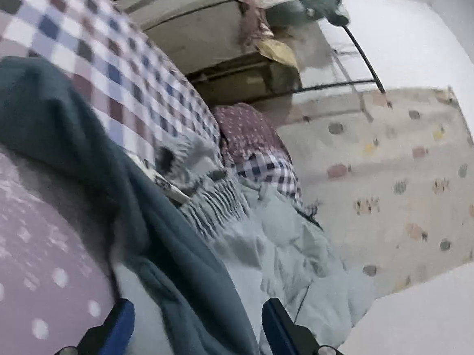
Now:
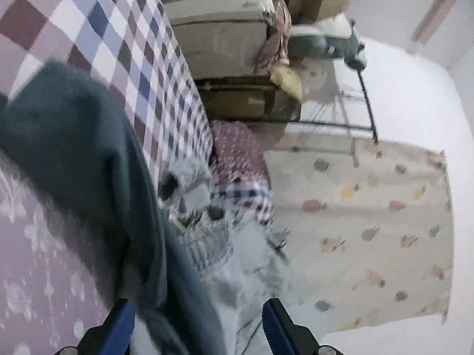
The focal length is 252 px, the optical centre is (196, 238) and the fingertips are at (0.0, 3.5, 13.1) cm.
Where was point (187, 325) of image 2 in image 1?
[181, 272]
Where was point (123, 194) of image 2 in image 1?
[80, 144]
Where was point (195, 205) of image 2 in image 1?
[198, 175]
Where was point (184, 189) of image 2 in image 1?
[183, 161]
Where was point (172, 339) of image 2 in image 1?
[165, 285]
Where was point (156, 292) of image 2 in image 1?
[134, 235]
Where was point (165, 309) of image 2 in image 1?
[152, 254]
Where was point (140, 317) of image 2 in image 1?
[128, 265]
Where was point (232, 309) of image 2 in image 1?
[255, 269]
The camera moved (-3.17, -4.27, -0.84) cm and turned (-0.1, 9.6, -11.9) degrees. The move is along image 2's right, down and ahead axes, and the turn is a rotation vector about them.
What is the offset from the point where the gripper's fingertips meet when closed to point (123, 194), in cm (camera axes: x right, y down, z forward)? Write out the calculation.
Same point in image 1: (80, 144)
Lens distortion: too large to triangulate
Depth by eye ≈ 10.7 cm
Right of the camera = (x − centre x) × depth ÷ focal length = (123 − 196) × 10.7 ÷ 252 = -3.1 cm
Down from the camera = (y − centre y) × depth ÷ focal length = (194 − 238) × 10.7 ÷ 252 = -1.9 cm
From the fingertips = (right, down, depth) − fingertips = (-3.1, -1.9, 10.7) − (0.0, 3.5, 13.1) = (-3.1, -5.4, -2.4) cm
Between the fingers? no
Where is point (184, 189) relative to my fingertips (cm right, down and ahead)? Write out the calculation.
Same point in image 1: (183, 161)
Lens distortion: too large to triangulate
Depth by eye ≈ 28.6 cm
Right of the camera = (x − centre x) × depth ÷ focal length = (184 − 196) × 28.6 ÷ 252 = -1.4 cm
Down from the camera = (y − centre y) × depth ÷ focal length = (189 − 238) × 28.6 ÷ 252 = -5.6 cm
From the fingertips = (right, down, depth) − fingertips = (-1.4, -5.6, 28.6) − (0.0, 3.5, 13.1) = (-1.4, -9.1, 15.5) cm
Between the fingers? no
